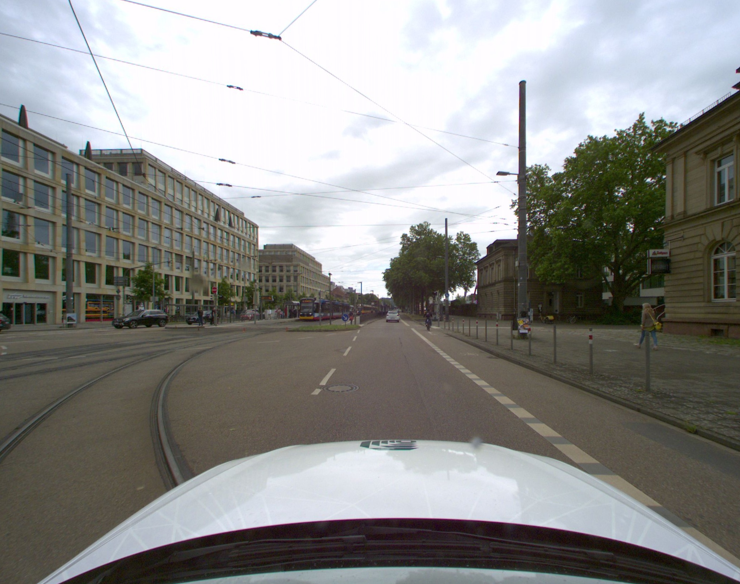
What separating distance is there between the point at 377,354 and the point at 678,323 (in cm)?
1648

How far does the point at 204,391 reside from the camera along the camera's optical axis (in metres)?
6.59

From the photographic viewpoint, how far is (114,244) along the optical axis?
46924mm

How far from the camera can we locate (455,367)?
9.61 m

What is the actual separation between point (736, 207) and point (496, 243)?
122 ft

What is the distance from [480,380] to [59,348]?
17.2 m

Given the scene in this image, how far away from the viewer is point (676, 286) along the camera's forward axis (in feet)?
57.0

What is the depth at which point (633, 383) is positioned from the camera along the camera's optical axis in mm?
6794

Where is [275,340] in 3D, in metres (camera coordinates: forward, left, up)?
(18.59, 5.01, -2.58)

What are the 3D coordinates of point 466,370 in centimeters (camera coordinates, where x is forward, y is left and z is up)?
(908, -263, -210)

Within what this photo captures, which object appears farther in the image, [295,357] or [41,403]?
[295,357]

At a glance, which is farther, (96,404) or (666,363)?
(666,363)

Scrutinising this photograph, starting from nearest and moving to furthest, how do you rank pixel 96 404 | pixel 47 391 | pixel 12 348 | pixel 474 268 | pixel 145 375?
pixel 96 404
pixel 47 391
pixel 145 375
pixel 12 348
pixel 474 268

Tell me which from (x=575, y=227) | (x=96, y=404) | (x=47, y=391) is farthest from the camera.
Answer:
(x=575, y=227)

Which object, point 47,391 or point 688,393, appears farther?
point 47,391

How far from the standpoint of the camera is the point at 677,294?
17.3 m

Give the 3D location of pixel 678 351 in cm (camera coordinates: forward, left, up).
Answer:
(1116, -1050, -200)

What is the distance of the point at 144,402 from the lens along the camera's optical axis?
587 centimetres

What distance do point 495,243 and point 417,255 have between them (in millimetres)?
16071

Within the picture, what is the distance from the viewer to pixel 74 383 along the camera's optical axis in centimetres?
750

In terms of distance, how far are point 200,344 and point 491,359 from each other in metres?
13.0

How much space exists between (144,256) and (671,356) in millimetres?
60276

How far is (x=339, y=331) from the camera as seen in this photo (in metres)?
25.6
